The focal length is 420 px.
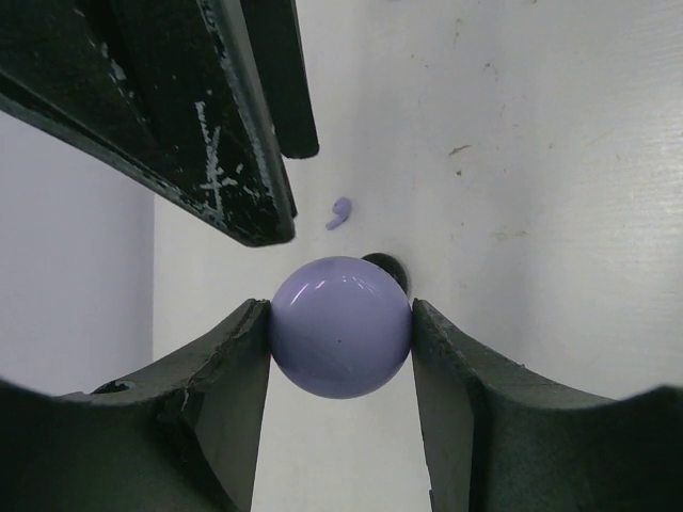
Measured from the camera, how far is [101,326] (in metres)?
0.569

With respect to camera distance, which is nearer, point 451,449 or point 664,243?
point 451,449

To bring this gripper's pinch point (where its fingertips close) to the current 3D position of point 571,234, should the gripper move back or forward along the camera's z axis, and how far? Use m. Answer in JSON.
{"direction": "forward", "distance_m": 0.094}

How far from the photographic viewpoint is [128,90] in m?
0.079

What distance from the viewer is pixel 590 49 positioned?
0.237 meters

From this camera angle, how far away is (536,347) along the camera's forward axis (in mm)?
257

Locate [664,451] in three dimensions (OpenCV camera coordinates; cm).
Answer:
(2.8, 1.6, 3.6)

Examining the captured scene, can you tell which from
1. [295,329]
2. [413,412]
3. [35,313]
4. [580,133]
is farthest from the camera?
[35,313]

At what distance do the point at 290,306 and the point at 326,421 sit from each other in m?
0.276

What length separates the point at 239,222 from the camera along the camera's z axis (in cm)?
9.5

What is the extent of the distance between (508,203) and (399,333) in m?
0.172

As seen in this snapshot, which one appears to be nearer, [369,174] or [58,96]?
[58,96]

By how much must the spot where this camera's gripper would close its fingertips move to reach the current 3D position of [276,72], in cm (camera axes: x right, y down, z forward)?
(-2.5, -8.9, 0.8)

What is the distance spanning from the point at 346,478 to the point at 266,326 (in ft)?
0.923

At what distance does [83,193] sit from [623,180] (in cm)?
59.0

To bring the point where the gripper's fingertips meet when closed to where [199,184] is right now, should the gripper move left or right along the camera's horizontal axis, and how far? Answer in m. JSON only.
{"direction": "left", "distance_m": 0.031}

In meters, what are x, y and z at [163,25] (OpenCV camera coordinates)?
(-0.032, -0.042, 0.074)

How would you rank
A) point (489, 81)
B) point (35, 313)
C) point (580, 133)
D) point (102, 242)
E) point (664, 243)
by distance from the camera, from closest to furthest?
point (664, 243)
point (580, 133)
point (489, 81)
point (35, 313)
point (102, 242)

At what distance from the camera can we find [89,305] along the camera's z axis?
55.7 cm

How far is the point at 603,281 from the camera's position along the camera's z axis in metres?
0.233

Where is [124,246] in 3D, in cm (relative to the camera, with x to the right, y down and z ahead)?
(-30.7, -1.9, 58.7)

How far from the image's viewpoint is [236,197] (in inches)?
3.62

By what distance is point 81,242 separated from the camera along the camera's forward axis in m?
0.547

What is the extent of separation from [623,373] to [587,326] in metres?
0.030

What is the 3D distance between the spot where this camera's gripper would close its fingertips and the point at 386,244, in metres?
0.187

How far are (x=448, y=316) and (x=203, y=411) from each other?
9.48 inches
